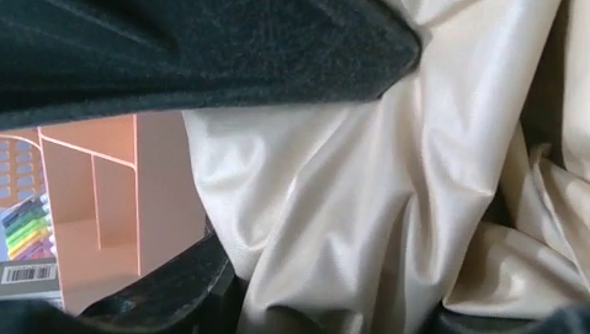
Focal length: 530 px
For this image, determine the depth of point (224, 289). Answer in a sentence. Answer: In camera coordinates, point (224, 289) has a depth of 90 millimeters.
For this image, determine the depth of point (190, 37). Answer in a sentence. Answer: In camera coordinates, point (190, 37) has a depth of 81 millimeters.
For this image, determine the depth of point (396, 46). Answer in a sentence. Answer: In camera coordinates, point (396, 46) has a depth of 79 millimeters.
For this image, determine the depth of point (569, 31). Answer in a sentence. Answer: In camera coordinates, point (569, 31) has a depth of 76 millimeters.
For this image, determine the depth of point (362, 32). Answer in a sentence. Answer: In camera coordinates, point (362, 32) has a depth of 79 millimeters.
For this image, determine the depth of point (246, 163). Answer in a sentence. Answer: In camera coordinates, point (246, 163) has a depth of 92 millimeters.
